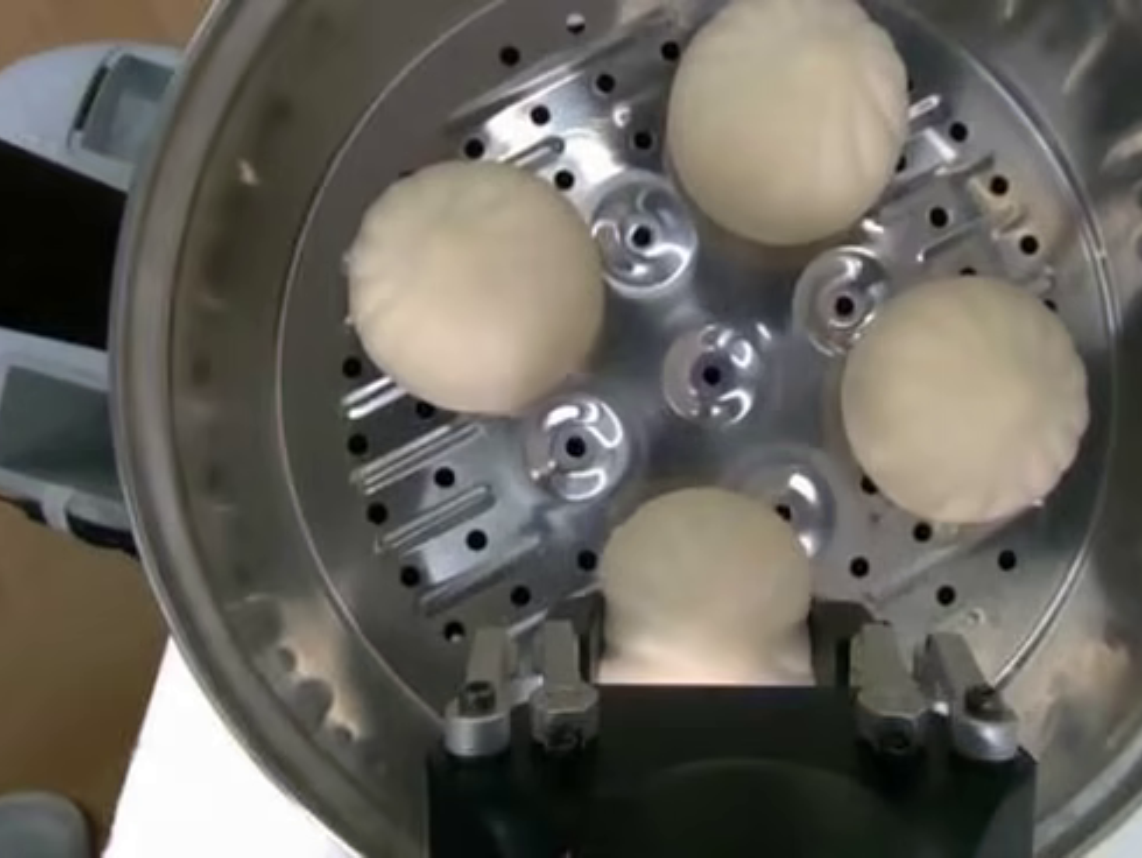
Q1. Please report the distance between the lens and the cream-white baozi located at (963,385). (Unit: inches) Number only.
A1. 8

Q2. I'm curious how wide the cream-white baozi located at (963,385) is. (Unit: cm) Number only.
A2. 7

